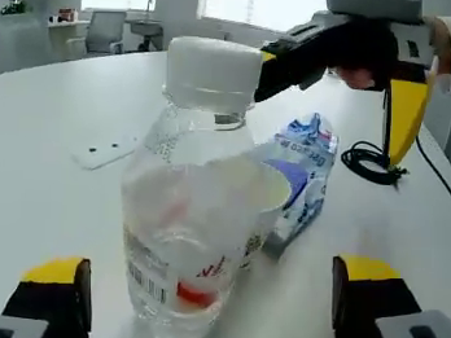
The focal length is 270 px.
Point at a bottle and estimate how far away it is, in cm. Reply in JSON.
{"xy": [191, 176], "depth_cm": 8.9}
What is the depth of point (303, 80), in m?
0.185
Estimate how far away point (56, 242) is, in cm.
19.8
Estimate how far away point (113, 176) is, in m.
0.302
